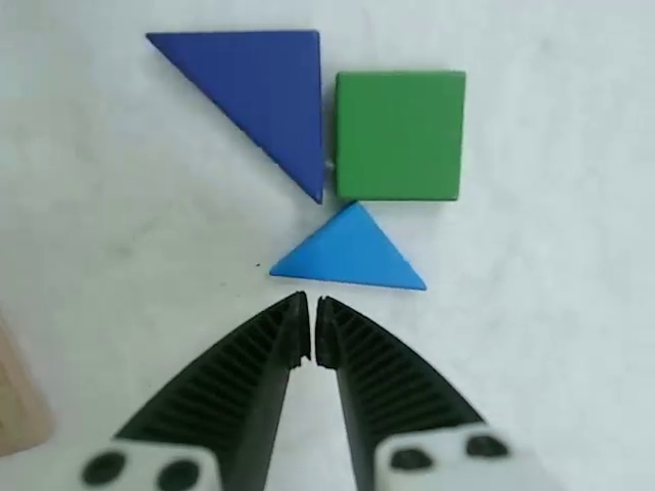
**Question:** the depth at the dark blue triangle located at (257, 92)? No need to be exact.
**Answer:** Close to 13 centimetres.

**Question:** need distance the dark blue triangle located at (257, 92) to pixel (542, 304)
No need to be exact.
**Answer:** About 11 centimetres.

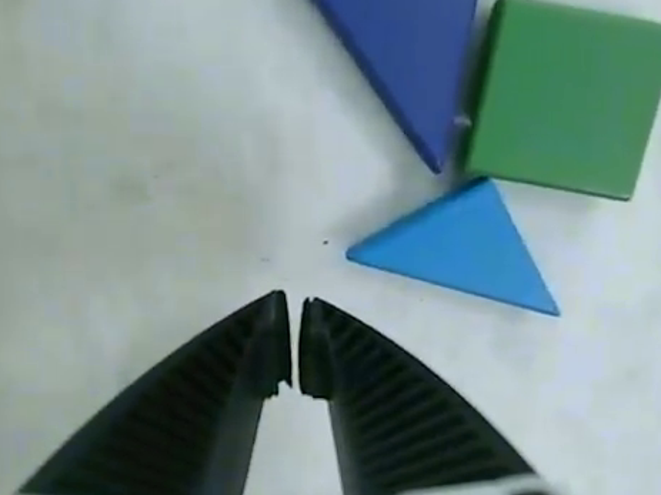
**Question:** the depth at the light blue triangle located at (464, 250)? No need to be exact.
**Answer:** Close to 14 centimetres.

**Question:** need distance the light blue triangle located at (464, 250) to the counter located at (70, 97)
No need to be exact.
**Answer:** About 9 centimetres.

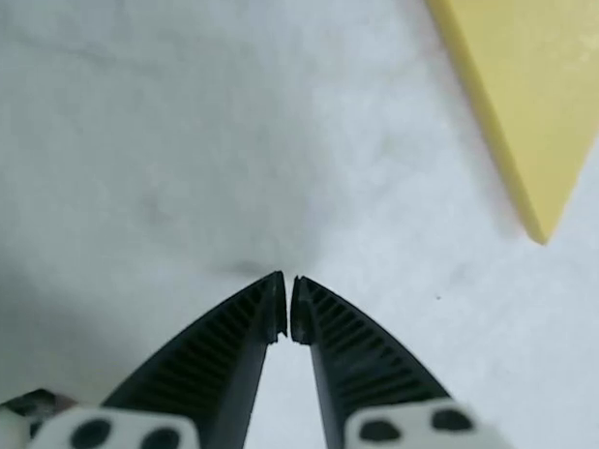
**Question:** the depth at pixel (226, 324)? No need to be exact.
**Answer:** Close to 11 centimetres.

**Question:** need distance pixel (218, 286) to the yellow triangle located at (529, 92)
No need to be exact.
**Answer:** About 10 centimetres.

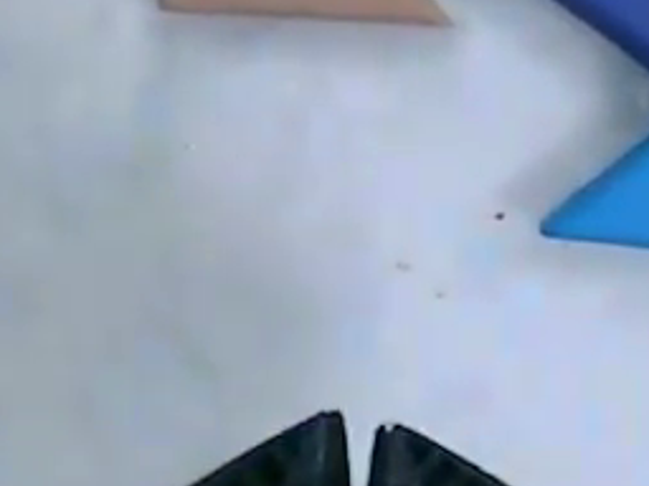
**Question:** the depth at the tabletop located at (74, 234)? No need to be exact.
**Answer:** Close to 15 centimetres.

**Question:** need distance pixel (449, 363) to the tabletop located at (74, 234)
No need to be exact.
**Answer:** About 5 centimetres.

